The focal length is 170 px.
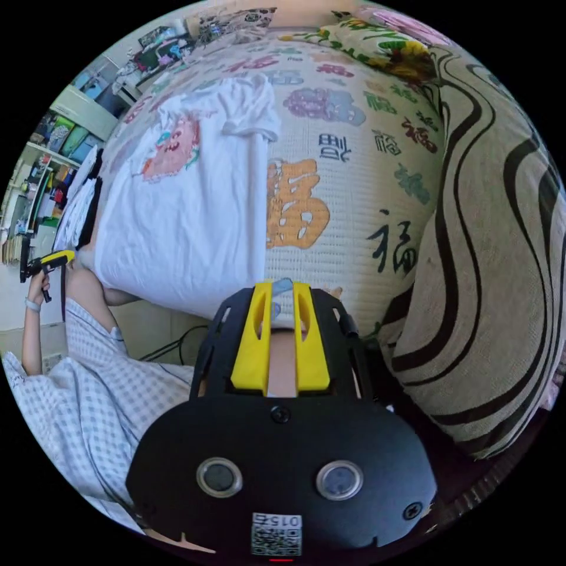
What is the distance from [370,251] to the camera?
25.1 cm

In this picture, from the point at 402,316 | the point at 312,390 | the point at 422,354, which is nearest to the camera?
the point at 312,390

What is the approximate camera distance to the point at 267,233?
26.8cm

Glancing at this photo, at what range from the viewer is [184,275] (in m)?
0.29

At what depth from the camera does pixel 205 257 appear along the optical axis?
282mm

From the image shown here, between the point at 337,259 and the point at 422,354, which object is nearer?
the point at 422,354

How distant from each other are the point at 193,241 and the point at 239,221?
98mm

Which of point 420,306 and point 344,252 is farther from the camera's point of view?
point 344,252

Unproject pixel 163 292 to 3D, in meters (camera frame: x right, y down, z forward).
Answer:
(-0.265, 0.015, 0.315)

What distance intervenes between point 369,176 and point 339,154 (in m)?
0.07

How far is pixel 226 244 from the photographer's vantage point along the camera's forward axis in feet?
0.91

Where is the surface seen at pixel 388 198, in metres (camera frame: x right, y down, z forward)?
(0.197, -0.161, 0.245)

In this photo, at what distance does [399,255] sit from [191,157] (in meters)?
0.48

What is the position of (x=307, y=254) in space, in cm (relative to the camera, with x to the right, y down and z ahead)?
(4.1, -4.9, 26.0)

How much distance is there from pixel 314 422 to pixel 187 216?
0.36 metres

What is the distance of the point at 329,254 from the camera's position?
0.843 ft

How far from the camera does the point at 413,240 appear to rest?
24.2 cm

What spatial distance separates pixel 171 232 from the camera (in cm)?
29.0

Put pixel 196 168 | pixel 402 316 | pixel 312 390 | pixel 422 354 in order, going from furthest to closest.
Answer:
pixel 196 168 → pixel 402 316 → pixel 422 354 → pixel 312 390

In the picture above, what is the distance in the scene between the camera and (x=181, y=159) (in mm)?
282

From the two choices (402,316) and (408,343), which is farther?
(402,316)

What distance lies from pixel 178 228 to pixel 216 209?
0.09 m

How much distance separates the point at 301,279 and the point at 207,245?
180 millimetres
